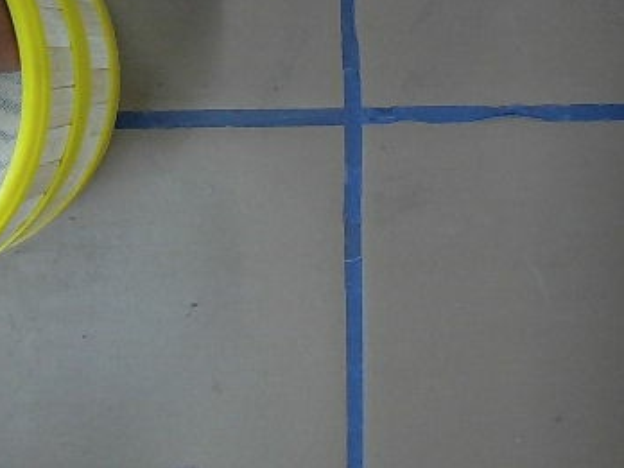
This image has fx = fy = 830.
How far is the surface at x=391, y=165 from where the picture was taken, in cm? The surface at x=391, y=165 sits 47.8 cm from the camera.
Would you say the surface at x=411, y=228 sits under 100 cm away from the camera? Yes
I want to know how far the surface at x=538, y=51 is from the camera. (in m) The range from the camera to the surface at x=538, y=51 is 0.460 m.
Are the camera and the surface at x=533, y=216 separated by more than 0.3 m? Yes
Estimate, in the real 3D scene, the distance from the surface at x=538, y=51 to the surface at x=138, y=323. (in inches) A straight line from the surface at x=538, y=51 to the surface at x=138, y=323 would be 11.0 in long.
